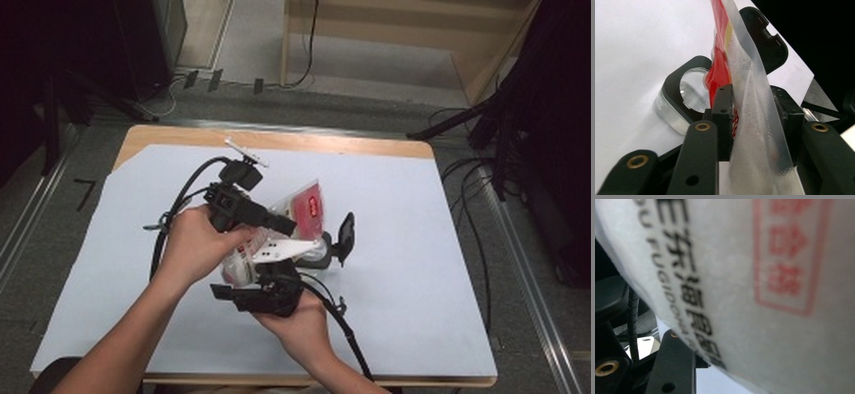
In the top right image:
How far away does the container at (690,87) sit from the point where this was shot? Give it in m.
Around 0.291 m.
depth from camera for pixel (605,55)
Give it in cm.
Its depth is about 24.4 cm.
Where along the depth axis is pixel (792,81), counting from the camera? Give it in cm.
Estimated at 41.6 cm.
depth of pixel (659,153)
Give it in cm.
Roughly 24.1 cm.
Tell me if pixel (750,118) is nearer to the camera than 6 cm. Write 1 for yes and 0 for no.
0
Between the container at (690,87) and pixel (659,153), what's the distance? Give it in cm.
About 10.9 cm, straight-line.
